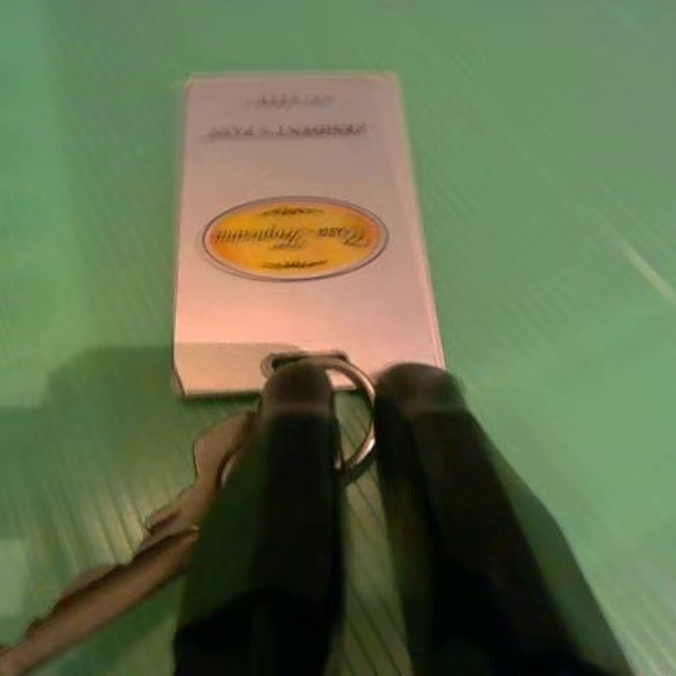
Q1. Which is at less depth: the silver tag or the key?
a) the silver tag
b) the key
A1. b

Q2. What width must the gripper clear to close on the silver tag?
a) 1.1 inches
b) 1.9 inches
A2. b

